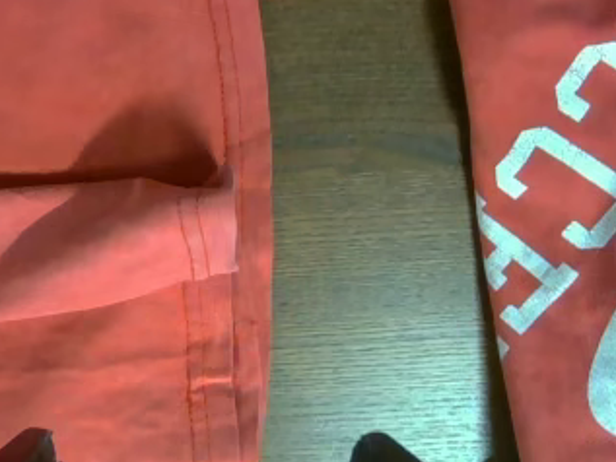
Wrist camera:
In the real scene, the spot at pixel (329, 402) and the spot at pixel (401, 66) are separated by 5.6 inches, point to point.
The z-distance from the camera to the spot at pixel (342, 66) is 10.0 inches.
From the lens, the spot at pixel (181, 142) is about 9.7 inches away.
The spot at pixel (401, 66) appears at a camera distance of 10.1 inches.
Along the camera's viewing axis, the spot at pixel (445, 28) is 10.2 inches out.
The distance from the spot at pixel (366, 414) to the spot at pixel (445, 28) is 6.5 inches.
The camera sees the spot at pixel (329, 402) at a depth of 11.0 inches.
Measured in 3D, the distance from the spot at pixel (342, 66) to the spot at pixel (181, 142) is 2.8 inches.
